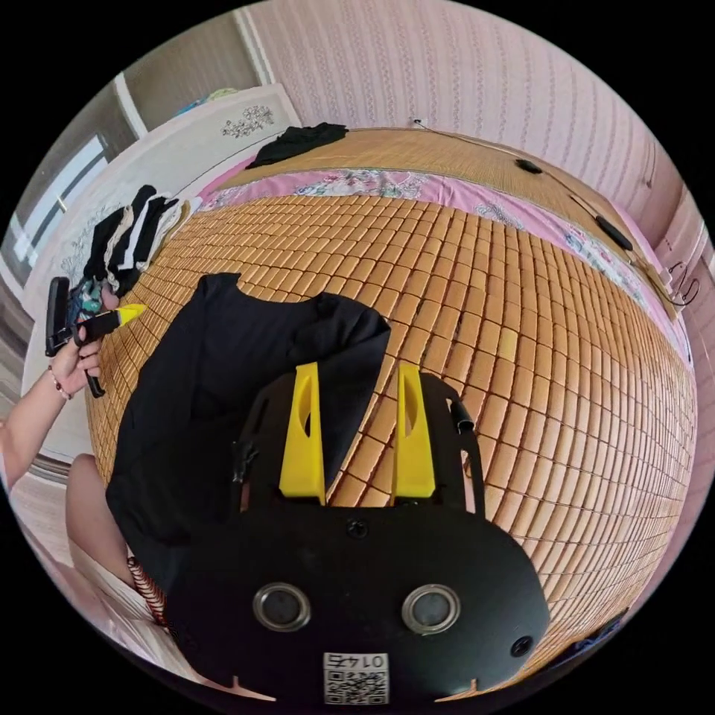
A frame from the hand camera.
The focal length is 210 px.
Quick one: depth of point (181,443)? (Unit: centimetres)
approx. 18 centimetres
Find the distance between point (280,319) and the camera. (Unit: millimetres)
approx. 242 millimetres
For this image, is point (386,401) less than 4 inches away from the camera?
no
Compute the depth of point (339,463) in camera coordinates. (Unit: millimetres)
approx. 162 millimetres
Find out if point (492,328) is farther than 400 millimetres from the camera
no
